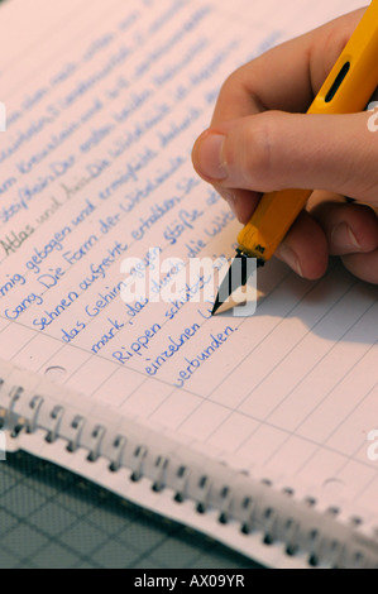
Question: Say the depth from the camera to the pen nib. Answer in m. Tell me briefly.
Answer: Maybe 0.342 m.

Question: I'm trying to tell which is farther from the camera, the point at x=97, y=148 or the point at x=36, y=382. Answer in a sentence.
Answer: My answer is the point at x=97, y=148.

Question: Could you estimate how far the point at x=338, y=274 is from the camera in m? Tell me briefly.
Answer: Close to 0.348 m.

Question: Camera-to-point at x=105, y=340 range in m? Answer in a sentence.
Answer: The depth is 0.332 m.

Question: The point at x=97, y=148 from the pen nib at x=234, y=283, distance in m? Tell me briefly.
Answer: 0.077 m

